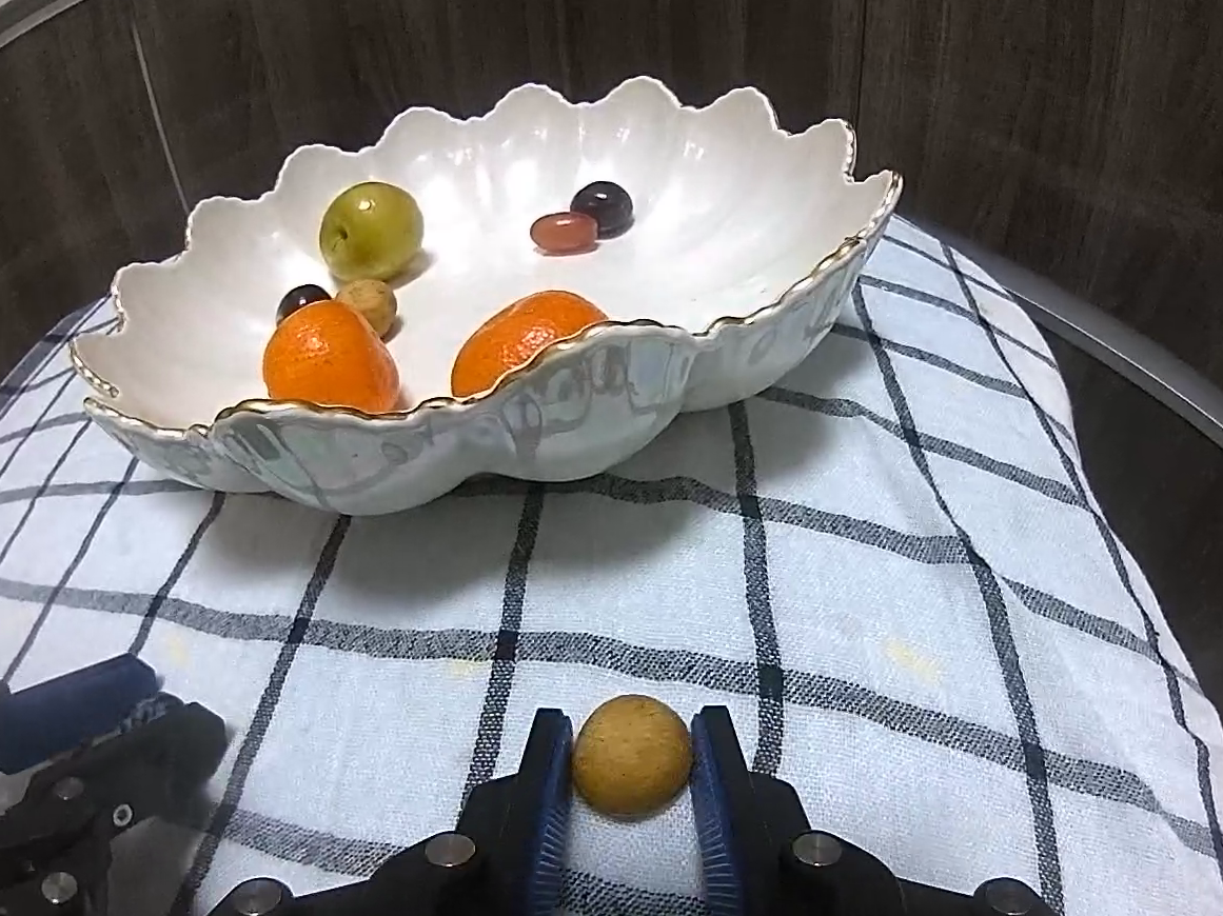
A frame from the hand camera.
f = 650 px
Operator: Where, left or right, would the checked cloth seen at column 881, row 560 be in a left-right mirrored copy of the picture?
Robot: left
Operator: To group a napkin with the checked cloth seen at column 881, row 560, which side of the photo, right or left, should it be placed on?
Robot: right
